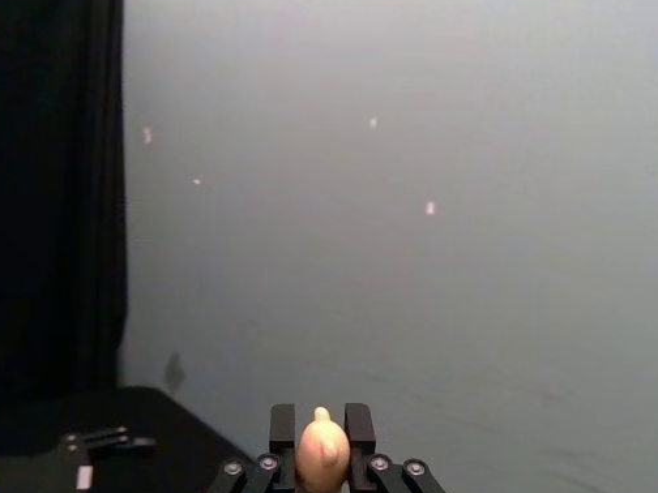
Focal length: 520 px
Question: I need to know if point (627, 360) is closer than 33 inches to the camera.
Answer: Yes

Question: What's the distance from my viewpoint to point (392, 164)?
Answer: 518 millimeters

